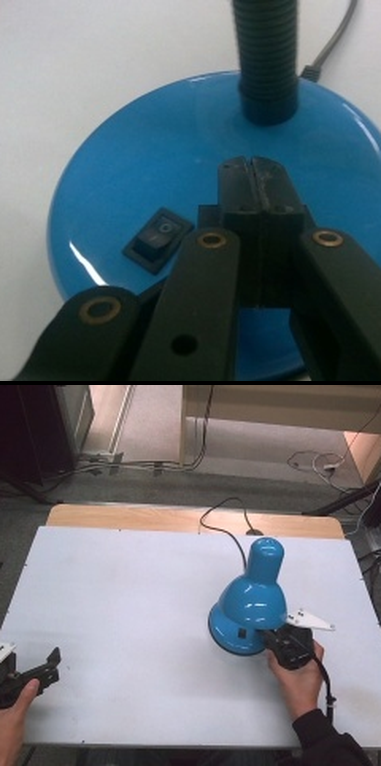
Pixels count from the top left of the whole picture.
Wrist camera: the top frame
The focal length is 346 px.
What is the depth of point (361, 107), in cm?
17.3
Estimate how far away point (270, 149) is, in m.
0.131
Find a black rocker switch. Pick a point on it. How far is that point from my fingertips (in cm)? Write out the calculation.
Where the fingertips would meet: pixel (250, 210), depth ≈ 11.2 cm
Black rocker switch: pixel (161, 236), depth ≈ 11.2 cm
Forward = object depth − fingertip depth = 11.2 − 11.2 = 0.0 cm
Right of the fingertips ≈ -2.9 cm
Down from the fingertips ≈ 0.8 cm
Total distance = √(forward² + right² + down²) = √(0.0² + (-2.9)² + 0.8²) = 3.0 cm
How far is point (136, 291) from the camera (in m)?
0.104
